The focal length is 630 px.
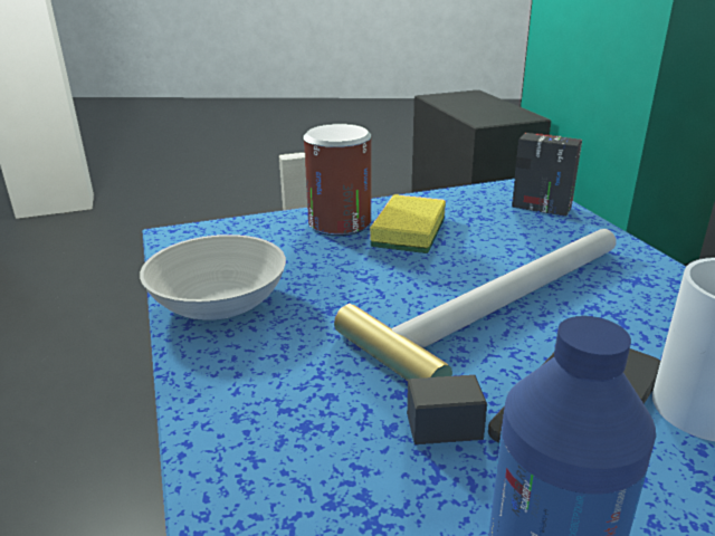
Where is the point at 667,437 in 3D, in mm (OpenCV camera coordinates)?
(208, 114, 424)

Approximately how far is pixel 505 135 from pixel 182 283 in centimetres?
158.6

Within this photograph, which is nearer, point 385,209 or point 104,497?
point 385,209

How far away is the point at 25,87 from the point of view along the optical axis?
2.167 metres

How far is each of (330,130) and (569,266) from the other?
0.294 metres

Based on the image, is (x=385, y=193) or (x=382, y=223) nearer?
(x=382, y=223)

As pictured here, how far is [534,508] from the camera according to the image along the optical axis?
28.7 centimetres

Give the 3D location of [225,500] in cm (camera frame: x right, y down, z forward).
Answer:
(-8.0, 14.1, 38.1)

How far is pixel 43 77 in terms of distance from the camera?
217.1 centimetres

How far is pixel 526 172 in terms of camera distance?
2.474 feet

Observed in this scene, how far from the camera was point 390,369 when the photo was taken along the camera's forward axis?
49.4 cm

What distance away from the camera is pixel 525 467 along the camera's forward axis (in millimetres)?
282

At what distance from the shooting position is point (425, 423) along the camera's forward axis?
0.411m

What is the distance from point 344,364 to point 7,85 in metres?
2.144

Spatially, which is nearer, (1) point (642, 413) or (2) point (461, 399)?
(1) point (642, 413)

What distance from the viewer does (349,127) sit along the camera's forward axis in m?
0.707

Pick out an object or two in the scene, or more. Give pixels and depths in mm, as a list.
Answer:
- can (337, 179): 677 mm
- sponge (408, 223): 681 mm
- block (446, 409): 406 mm
- bottle (573, 440): 267 mm

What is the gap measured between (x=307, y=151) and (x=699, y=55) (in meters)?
1.398
